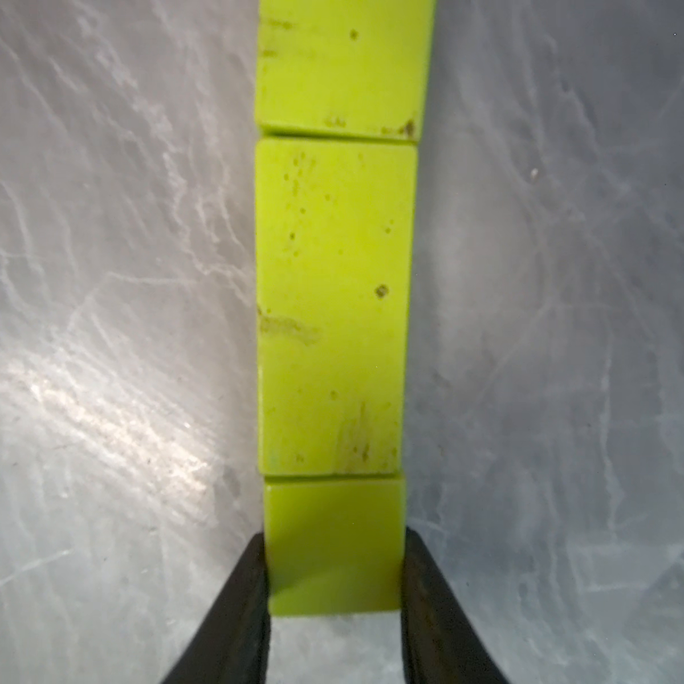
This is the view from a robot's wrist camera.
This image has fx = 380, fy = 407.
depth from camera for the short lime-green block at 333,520 8.1 centimeters
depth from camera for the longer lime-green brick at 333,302 7.2 centimeters
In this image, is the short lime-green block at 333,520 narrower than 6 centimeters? Yes
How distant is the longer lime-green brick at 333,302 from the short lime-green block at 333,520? 4.3 centimeters
